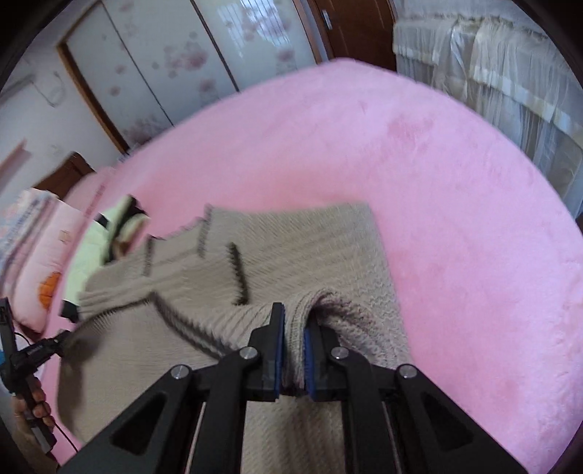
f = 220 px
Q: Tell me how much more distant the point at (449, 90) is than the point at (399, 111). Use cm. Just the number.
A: 32.0
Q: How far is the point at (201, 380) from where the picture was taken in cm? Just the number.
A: 6.5
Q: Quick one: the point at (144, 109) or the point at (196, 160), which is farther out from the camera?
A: point at (144, 109)
